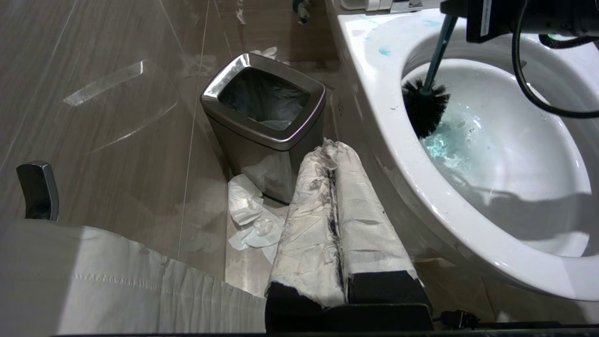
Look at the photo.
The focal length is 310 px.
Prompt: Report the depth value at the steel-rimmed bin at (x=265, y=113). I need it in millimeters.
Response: about 780 millimeters

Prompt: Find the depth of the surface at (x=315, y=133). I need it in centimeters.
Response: about 66.0 centimeters

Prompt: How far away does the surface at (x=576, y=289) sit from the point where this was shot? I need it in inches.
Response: about 13.0 inches

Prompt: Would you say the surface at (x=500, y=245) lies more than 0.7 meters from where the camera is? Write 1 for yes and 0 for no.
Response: 0

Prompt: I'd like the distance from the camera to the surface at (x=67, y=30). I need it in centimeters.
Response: about 29.5 centimeters

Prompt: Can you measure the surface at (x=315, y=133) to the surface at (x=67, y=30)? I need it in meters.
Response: about 0.451 meters

